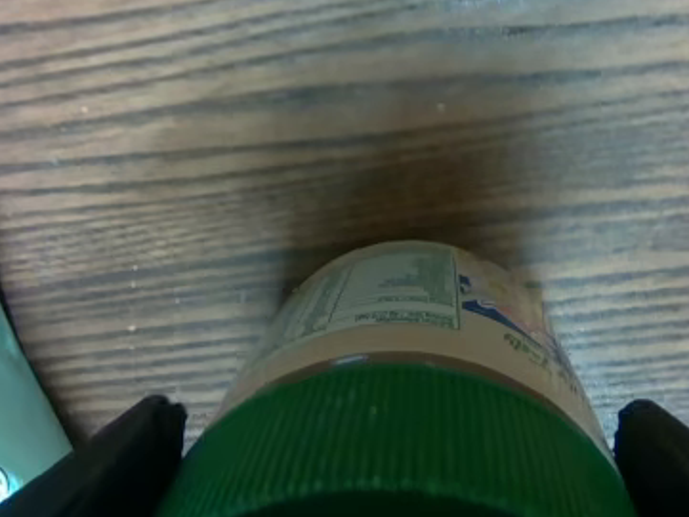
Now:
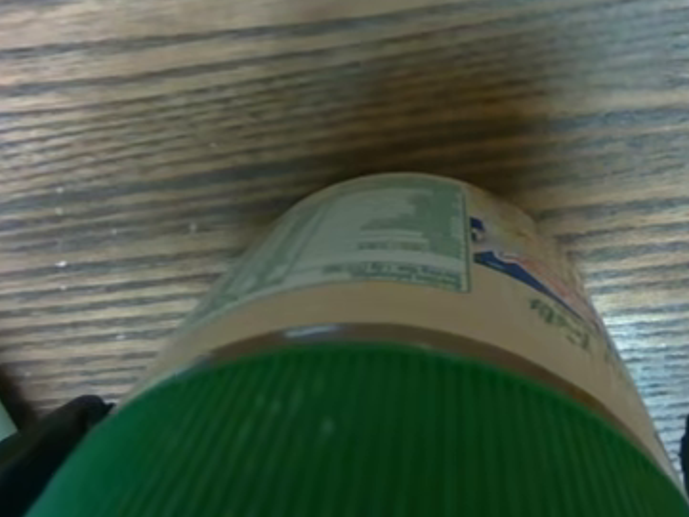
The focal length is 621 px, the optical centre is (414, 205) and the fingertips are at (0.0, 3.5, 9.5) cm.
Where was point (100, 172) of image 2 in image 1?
[169, 253]
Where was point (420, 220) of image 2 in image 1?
[422, 278]
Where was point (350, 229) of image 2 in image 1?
[370, 287]
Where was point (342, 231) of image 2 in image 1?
[364, 289]
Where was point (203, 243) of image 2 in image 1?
[249, 310]
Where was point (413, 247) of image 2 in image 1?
[418, 298]
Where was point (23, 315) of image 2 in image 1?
[96, 372]
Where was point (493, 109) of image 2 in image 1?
[485, 202]
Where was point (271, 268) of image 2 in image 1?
[315, 318]
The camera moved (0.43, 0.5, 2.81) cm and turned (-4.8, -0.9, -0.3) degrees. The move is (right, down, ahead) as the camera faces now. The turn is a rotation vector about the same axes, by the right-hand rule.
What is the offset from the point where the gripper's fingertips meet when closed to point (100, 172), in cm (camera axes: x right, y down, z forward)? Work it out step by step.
In image 1: (169, 253)
Lens distortion: small
Corrected for the turn = (169, 253) rotated by (4.8, 0.9, 0.3) degrees = (181, 200)
Parallax in x = 181 - 100 = 81 px
Pixels from centre = 181 - 414 = -233 px
Depth = (focal length * move right - pixels from centre * move ahead) / parallax = (621 * 0.43 - (-233) * 2.81) / 81 = (267.03 - (-654.73)) / 81 = 921.76 / 81 = 11.4 cm
Right of the camera = (x - centre x) * depth / focal length = (100 - 414) * 11.4 / 621 = -5.8 cm
Down from the camera = (y - centre y) * depth / focal length = (172 - 205) * 11.4 / 621 = -0.6 cm
Offset = (right, down, depth) - fingertips = (-5.8, -0.6, 11.4) - (0.0, 3.5, 9.5) = (-5.8, -4.1, 1.9) cm
Is that point where the fingertips would close? no
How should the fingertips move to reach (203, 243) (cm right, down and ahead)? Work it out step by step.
In image 1: (249, 310)
Lens distortion: small
Corrected for the turn = (249, 310) rotated by (4.8, 0.9, 0.3) degrees = (261, 256)
Parallax in x = 261 - 203 = 58 px
Pixels from centre = 261 - 414 = -153 px
Depth = (focal length * move right - pixels from centre * move ahead) / parallax = (621 * 0.43 - (-153) * 2.81) / 58 = (267.03 - (-429.93)) / 58 = 696.96 / 58 = 12.0 cm
Right of the camera = (x - centre x) * depth / focal length = (203 - 414) * 12.0 / 621 = -4.1 cm
Down from the camera = (y - centre y) * depth / focal length = (243 - 205) * 12.0 / 621 = 0.7 cm
Offset = (right, down, depth) - fingertips = (-4.1, 0.7, 12.0) - (0.0, 3.5, 9.5) = (-4.1, -2.8, 2.5) cm
Is that point where the fingertips would close? no
